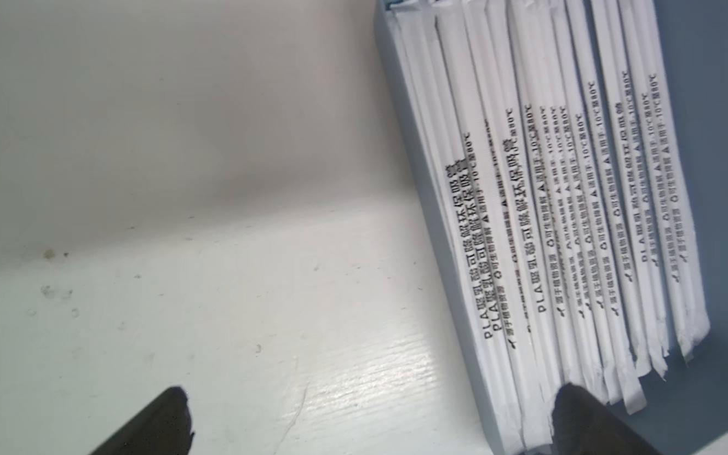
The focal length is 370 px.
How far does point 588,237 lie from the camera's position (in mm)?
207

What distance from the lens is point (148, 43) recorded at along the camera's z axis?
165mm

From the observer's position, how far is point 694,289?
8.96 inches

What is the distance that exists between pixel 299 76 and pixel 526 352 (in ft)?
0.597

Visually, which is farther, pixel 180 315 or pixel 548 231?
pixel 548 231

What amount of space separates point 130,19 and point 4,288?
0.121m

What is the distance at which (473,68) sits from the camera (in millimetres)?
184

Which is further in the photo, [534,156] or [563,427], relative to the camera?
[534,156]

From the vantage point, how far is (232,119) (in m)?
0.175

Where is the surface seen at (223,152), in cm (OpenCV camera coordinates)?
(-6.6, -3.4, 17.6)

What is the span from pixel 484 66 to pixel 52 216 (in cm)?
21.1

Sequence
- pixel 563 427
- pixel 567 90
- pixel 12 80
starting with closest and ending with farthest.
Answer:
pixel 563 427
pixel 12 80
pixel 567 90

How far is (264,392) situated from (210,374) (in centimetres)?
2.7

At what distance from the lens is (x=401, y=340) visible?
0.201 meters

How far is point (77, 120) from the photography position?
6.45 inches

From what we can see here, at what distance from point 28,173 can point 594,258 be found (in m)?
0.283

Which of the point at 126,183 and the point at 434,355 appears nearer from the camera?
the point at 126,183

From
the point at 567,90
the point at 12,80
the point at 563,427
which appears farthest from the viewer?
the point at 567,90

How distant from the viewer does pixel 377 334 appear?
19.8cm

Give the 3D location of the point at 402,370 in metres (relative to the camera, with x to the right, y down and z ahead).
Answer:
(0.021, 0.071, 0.203)

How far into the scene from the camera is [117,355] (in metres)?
0.177

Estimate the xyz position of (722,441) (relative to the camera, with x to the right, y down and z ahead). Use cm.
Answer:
(24.7, 13.7, 25.2)

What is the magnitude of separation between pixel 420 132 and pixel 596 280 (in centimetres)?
13.2
